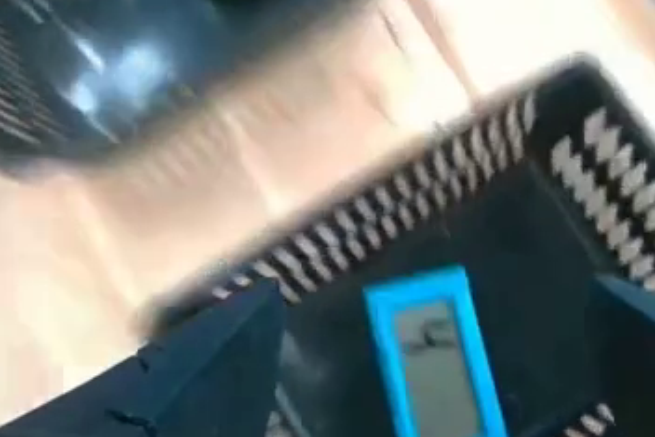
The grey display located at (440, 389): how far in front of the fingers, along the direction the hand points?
The grey display located at (440, 389): 68mm.

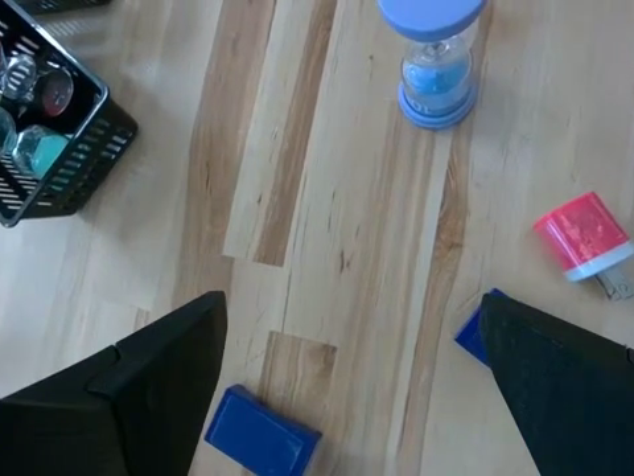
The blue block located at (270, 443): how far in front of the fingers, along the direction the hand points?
The blue block located at (270, 443): 92mm.

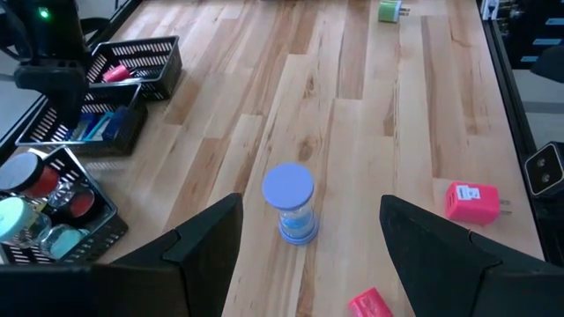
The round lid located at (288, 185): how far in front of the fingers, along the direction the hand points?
The round lid located at (288, 185): 128mm.

